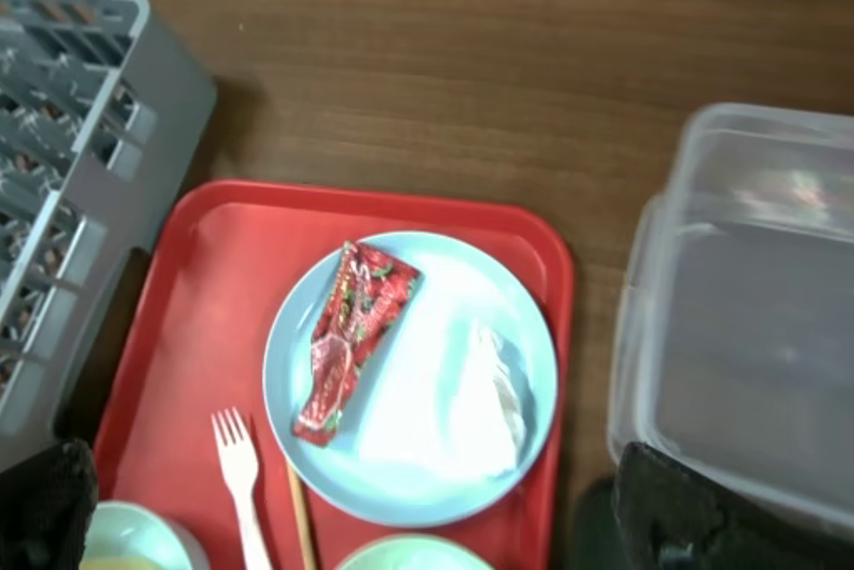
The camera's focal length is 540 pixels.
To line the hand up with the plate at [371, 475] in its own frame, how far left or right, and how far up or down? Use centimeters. 1.0 cm to the right, 18.9 cm down
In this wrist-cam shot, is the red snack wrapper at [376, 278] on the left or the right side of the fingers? right
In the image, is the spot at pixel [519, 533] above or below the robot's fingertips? below
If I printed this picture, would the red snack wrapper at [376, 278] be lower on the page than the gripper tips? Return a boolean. false
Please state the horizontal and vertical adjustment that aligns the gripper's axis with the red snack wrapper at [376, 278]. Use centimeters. 1.4 cm to the right, 8.9 cm down
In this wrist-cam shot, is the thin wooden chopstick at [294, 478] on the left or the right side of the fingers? left
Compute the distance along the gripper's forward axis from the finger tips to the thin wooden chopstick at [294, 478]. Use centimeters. 19.0 cm
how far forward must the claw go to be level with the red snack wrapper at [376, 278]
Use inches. 10.3 in
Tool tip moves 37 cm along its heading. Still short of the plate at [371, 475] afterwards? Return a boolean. false
